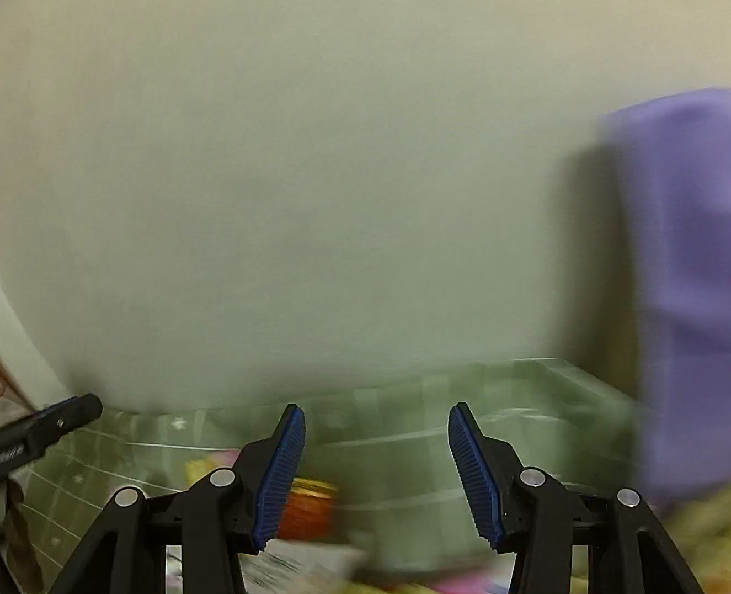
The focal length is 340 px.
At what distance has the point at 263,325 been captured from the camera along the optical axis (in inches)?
8.96

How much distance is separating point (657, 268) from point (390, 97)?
15.9 cm

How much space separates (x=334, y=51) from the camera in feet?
0.446

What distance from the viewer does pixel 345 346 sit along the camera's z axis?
23.1 cm

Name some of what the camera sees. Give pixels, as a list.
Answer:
- purple cloth (723,288)

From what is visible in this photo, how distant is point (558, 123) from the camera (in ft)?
0.467

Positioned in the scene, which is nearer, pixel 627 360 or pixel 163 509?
pixel 163 509

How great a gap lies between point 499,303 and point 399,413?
10.1 centimetres

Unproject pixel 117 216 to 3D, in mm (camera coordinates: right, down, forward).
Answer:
(-174, -61, 189)

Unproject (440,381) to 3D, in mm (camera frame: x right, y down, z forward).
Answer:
(52, 57, 226)

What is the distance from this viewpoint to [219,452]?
273 mm

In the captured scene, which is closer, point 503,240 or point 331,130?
point 331,130

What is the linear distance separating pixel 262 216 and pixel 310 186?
0.110ft

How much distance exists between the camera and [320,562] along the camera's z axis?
16.9 centimetres

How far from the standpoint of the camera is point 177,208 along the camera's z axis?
0.609ft

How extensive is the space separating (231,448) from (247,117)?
25.2 centimetres

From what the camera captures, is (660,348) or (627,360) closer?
(660,348)

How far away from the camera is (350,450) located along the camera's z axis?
227mm
